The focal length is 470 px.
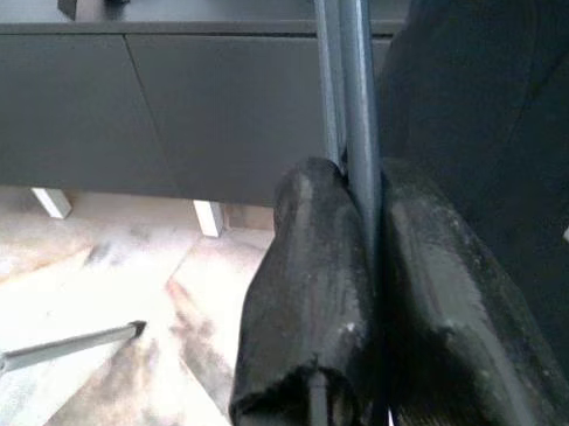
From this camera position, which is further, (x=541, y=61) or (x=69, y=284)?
(x=69, y=284)

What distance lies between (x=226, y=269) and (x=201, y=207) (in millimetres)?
141

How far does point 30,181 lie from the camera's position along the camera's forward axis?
0.873 metres

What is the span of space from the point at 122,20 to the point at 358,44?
586 mm

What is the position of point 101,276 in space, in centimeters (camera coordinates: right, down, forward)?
(-39.5, 13.6, 100.6)

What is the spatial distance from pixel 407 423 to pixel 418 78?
0.226 m

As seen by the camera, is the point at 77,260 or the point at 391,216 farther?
the point at 77,260

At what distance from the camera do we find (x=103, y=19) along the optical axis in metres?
0.585

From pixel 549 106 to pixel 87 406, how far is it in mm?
869

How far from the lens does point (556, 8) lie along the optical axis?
0.187 m

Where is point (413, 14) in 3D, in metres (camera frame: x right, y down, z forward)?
(0.070, -0.109, 0.251)

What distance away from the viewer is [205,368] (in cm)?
85.4

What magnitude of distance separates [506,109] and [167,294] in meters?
0.842

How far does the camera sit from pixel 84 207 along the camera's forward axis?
1144 mm

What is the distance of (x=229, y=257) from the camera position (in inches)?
39.69

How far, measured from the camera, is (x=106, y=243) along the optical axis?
106.4cm

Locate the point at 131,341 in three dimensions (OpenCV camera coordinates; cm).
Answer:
(-29.4, 24.6, 90.1)

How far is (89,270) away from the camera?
1020 mm

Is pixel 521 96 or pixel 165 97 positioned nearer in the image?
pixel 521 96

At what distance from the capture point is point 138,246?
1.049m

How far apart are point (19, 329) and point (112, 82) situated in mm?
585

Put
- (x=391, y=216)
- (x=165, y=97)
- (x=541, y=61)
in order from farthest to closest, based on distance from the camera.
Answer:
(x=165, y=97)
(x=541, y=61)
(x=391, y=216)

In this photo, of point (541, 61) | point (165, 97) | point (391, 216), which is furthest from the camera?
point (165, 97)
